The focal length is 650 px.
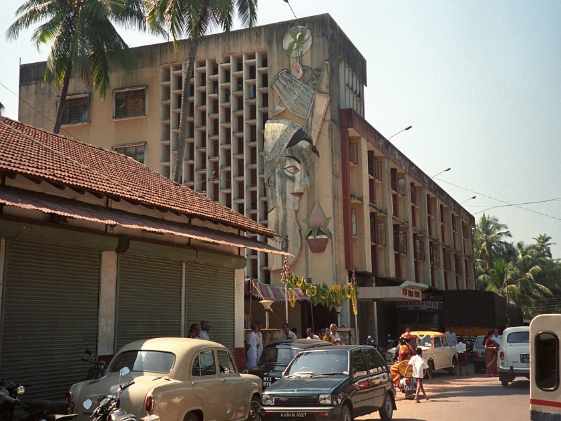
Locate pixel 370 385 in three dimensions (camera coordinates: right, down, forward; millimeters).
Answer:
(1757, 3429, 12617)

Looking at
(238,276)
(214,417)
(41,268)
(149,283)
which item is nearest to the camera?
(214,417)

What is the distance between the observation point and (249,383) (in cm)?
1159

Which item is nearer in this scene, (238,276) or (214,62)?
(238,276)

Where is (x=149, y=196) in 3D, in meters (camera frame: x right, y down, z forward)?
(-3.06, -0.34, 15.12)

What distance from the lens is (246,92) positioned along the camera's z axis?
38125mm

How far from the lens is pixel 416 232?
4800 centimetres

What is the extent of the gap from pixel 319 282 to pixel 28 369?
24112 mm

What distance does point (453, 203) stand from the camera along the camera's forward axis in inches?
2378

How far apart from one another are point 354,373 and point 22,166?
723 centimetres

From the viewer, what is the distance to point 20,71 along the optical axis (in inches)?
1741

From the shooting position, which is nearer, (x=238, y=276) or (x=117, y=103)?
(x=238, y=276)

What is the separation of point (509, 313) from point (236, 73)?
959 inches

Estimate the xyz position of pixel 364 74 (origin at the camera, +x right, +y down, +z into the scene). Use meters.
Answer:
(5.62, -9.11, 43.25)

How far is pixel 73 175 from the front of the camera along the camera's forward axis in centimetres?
1316

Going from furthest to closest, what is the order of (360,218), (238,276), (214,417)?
(360,218)
(238,276)
(214,417)

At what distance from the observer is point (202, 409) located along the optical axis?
987 centimetres

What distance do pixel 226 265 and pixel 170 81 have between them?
25.0 m

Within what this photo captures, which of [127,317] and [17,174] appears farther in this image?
[127,317]

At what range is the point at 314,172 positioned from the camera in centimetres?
3594

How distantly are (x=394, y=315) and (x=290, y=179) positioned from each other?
48.3 ft

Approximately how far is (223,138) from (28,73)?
15.6 metres

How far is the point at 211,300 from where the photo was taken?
17.4m
